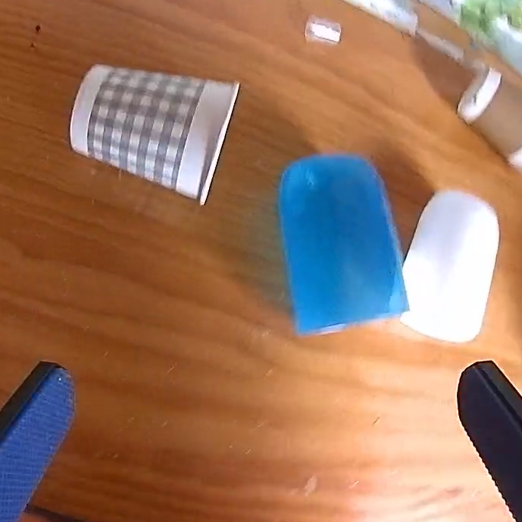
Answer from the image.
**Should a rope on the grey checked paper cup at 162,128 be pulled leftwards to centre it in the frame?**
No.

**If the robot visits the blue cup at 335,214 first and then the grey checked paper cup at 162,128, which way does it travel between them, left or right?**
Left.

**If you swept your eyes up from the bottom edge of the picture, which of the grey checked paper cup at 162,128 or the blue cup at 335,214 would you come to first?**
The blue cup.

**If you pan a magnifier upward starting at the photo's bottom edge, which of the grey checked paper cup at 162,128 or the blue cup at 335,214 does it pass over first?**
The blue cup.

